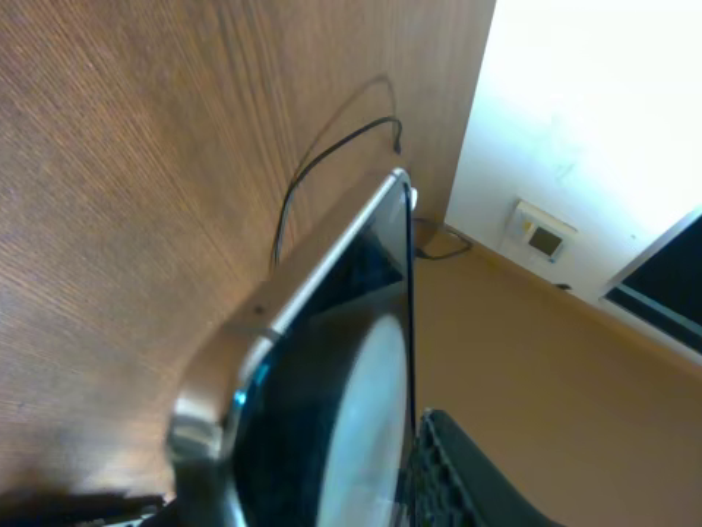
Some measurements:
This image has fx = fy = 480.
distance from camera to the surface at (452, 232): 115 cm
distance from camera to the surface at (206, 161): 33 cm
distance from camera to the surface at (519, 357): 99 cm
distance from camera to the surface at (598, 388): 95 cm
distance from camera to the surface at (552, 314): 103 cm
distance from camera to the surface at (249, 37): 29 cm
